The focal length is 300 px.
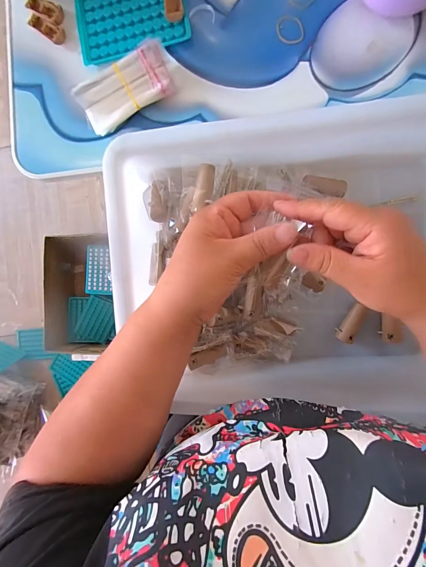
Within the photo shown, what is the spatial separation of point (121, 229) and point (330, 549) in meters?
0.303

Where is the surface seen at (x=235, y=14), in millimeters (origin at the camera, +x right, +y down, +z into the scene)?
(26, -312, 347)

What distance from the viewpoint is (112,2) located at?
0.363 m

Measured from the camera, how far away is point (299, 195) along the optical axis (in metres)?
0.238

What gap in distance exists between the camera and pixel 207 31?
350 millimetres

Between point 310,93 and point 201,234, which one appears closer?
point 201,234

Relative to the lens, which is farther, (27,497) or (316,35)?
(316,35)

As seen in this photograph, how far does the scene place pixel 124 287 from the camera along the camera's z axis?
31.6 cm

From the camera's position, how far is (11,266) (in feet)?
3.230

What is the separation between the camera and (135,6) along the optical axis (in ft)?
1.179

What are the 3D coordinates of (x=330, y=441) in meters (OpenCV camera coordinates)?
(0.082, 0.111, 0.209)

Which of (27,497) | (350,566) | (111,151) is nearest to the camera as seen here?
(350,566)

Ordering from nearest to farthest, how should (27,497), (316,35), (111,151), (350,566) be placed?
(350,566)
(27,497)
(111,151)
(316,35)

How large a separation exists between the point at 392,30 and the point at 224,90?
0.613 ft

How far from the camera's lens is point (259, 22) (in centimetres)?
34.2

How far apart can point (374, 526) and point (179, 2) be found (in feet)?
1.683

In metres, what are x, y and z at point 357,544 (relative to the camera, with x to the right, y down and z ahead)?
(0.083, 0.150, 0.171)

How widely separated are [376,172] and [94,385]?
36.4 cm

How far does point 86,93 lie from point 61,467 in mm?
383

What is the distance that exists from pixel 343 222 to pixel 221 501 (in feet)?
0.665

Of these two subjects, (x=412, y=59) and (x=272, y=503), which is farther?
(x=412, y=59)

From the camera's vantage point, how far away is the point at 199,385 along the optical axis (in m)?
0.339

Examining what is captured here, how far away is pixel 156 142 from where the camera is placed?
33.0 centimetres
